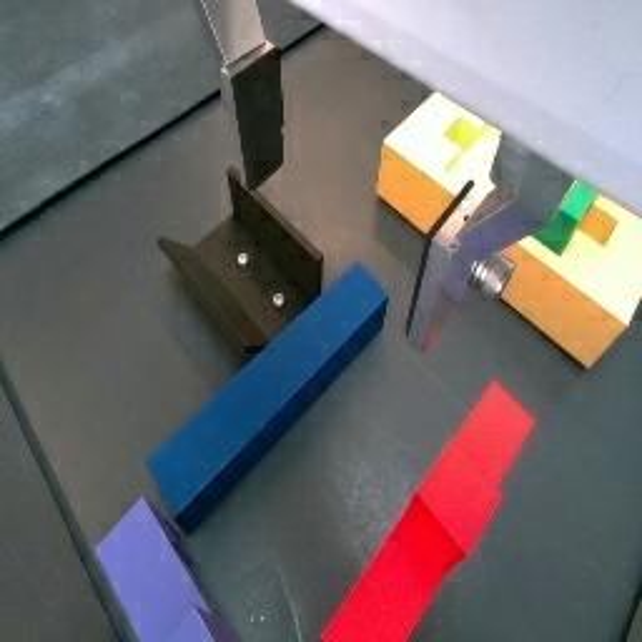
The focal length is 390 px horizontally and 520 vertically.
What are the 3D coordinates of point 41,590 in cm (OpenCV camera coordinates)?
(-16.6, 12.3, 23.6)

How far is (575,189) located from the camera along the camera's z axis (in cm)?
30.6

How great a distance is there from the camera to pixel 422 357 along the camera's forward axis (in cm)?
33.0

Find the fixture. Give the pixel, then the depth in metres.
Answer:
(242,267), 0.363 metres

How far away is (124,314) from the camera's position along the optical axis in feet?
1.14

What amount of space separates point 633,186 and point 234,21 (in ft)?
0.41

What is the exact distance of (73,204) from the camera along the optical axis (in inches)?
16.06

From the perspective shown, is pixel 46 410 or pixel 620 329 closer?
pixel 620 329

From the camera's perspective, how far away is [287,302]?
13.68 inches

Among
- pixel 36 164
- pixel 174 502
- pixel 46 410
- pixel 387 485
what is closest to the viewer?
pixel 174 502

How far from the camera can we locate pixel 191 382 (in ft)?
1.05

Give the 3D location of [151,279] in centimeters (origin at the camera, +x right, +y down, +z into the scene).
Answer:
(-15.2, -2.9, 36.6)

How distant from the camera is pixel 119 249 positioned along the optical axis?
0.38 meters

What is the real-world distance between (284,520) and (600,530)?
0.730 ft

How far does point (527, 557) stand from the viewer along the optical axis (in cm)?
26.5

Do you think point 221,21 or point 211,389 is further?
point 211,389

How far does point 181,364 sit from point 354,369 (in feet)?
0.47

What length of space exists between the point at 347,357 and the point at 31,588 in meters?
0.24
